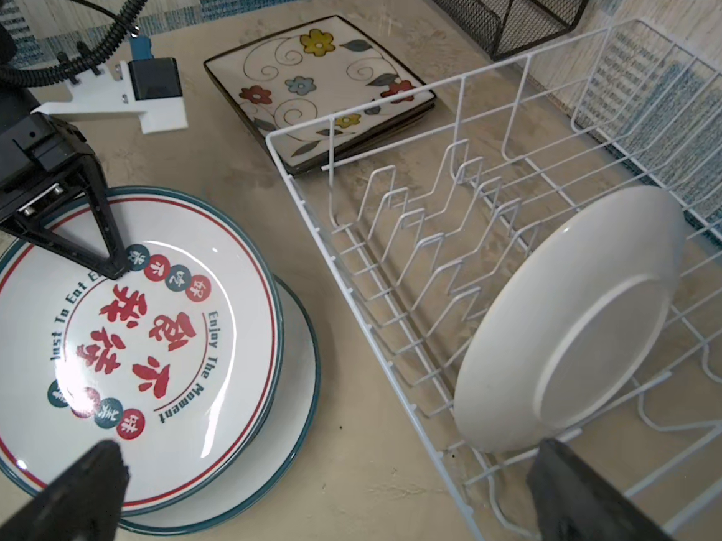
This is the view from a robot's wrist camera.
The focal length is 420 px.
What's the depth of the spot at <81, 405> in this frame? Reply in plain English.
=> Somewhere near 277 mm.
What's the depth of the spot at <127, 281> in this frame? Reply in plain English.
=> Somewhere near 290 mm.
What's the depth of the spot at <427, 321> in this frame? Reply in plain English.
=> Somewhere near 398 mm.
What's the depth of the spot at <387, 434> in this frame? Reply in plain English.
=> Somewhere near 349 mm.
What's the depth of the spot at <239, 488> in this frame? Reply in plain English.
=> Somewhere near 298 mm.
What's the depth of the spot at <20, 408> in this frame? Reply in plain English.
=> Somewhere near 264 mm.
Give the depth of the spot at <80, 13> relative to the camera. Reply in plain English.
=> The depth is 574 mm.
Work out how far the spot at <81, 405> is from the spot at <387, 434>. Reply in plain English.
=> approx 223 mm
